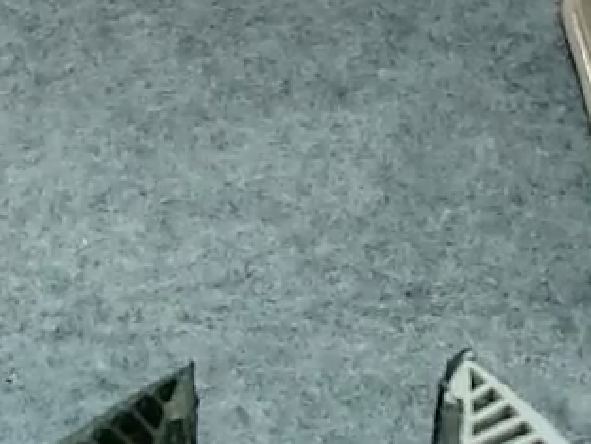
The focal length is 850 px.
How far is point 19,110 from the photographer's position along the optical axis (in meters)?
0.253

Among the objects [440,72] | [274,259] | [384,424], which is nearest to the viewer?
[384,424]

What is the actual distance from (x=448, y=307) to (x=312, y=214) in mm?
45

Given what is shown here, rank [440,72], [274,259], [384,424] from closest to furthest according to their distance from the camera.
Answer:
1. [384,424]
2. [274,259]
3. [440,72]

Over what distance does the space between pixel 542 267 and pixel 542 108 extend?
0.166 ft

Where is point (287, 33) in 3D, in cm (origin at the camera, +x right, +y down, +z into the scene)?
(-0.2, -5.8, 26.7)

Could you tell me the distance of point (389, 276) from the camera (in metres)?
0.229

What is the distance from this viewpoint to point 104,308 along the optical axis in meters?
0.224

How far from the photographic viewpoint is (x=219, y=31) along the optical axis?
0.267 meters

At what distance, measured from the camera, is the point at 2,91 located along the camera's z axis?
10.10 inches

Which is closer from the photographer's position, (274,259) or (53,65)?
(274,259)

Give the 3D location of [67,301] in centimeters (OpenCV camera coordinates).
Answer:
(-6.1, 2.1, 22.5)

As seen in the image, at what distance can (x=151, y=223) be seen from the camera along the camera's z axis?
0.775 feet

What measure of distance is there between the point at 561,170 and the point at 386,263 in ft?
0.188

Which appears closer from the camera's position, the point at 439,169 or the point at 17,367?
the point at 17,367

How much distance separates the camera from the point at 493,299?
0.226 metres

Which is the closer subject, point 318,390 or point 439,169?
point 318,390

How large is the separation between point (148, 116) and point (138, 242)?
0.137 feet

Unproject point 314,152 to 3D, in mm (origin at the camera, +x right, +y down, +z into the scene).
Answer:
(5, -20, 247)

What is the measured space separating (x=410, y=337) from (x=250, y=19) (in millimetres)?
113

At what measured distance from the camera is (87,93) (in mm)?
256

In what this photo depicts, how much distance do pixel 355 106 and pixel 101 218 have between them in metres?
0.081

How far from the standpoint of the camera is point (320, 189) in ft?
0.792
